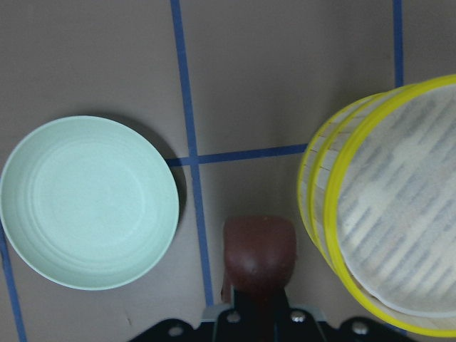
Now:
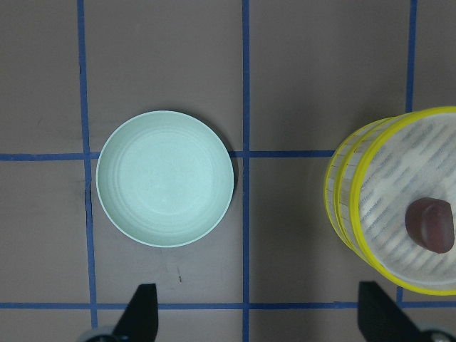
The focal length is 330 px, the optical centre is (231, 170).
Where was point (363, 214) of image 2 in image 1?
[346, 232]
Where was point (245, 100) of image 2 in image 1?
[184, 90]
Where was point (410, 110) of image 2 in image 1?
[401, 82]
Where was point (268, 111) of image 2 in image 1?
[217, 101]
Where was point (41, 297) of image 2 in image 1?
out of view
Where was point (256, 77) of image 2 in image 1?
[196, 57]
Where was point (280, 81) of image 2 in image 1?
[227, 60]
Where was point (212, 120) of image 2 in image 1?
[145, 120]
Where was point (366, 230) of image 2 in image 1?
[353, 252]
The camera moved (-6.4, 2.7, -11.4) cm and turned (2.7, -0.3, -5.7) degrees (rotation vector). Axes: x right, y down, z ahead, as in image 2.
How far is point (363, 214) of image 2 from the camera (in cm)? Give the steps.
In image 1: (346, 232)
Lens distortion: small
Corrected for the turn = (346, 232) rotated by (-2.7, 0.3, 5.7) degrees = (342, 260)
Disparity in y = 260 − 214 = 46 px
Pixels from centre = 260 − 170 = 90 px
Depth = (focal length × move down − pixels from centre × move ahead) ÷ disparity = (330 × 2.7 − 90 × (-11.4)) ÷ 46 = (891 − (-1026)) ÷ 46 = 1917 ÷ 46 = 41.7 cm
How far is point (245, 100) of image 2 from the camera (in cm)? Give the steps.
In image 1: (184, 90)
Lens distortion: small
Corrected for the turn = (184, 90) rotated by (-2.7, 0.3, 5.7) degrees = (194, 102)
Disparity in x = 194 − 245 = -51 px
Pixels from centre = 194 − 231 = -37 px
Depth = (focal length × move right − pixels from centre × move ahead) ÷ disparity = (330 × (-6.4) − (-37) × (-11.4)) ÷ (-51) = (-2112 − 421.8) ÷ (-51) = -2533.8 ÷ (-51) = 49.7 cm
